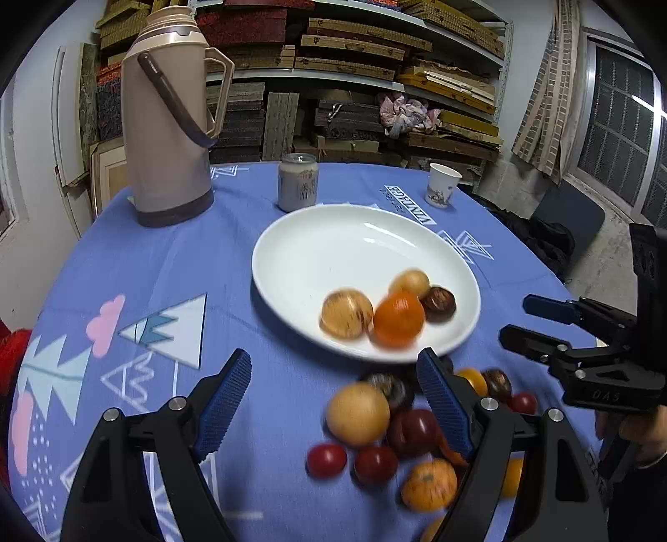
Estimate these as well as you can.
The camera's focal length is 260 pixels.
(1) How much distance lies between the surface at (181, 306) and the surface at (535, 355), point to point?
Solution: 31.3 cm
(2) How much distance separates the camera from the surface at (171, 375)?
Solution: 18.0 cm
(3) I need to know: is the surface at (472, 262) over 25 cm from the camera?
Solution: yep
(4) Is it the case that the surface at (521, 398) lies farther from the camera than the surface at (297, 269)?
Solution: nope
(5) Guess how far the surface at (525, 156) is from the lens.
Solution: 108.5 cm
(6) distance from camera to the surface at (181, 306)?
Solution: 23.7 cm
